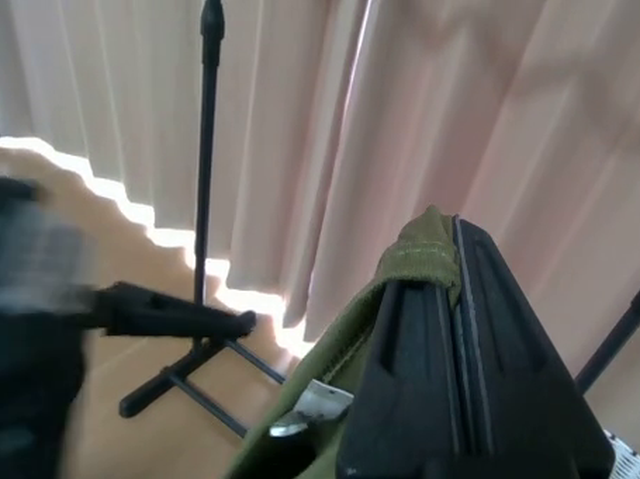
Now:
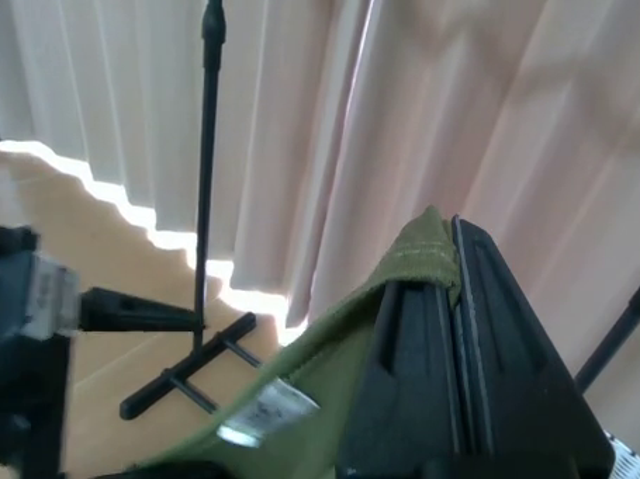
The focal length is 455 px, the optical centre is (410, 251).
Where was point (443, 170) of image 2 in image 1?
[443, 168]
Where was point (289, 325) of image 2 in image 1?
[286, 324]
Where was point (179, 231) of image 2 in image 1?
[178, 228]
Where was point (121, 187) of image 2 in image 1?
[120, 184]
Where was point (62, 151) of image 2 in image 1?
[62, 147]
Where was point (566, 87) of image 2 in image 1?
[568, 85]
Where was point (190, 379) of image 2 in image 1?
[190, 377]
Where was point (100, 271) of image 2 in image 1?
[101, 269]
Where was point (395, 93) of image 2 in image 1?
[395, 90]
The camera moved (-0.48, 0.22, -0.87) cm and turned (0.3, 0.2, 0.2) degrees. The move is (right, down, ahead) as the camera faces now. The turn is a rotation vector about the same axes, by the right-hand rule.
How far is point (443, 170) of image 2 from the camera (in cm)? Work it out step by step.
Match in image 1: (443, 168)
Lens distortion: small
Corrected for the turn = (443, 168) rotated by (-0.3, -0.2, -0.2) degrees = (441, 170)
Parallax in x = 441 - 443 = -2 px, too small to triangulate
Estimated depth: about 84.6 cm
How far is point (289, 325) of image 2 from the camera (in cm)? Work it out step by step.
Match in image 1: (286, 324)
Lens distortion: small
Corrected for the turn = (286, 324) rotated by (-0.3, -0.2, -0.2) degrees = (284, 327)
Parallax in x = 284 - 289 = -5 px, too small to triangulate
Estimated depth: about 124.1 cm
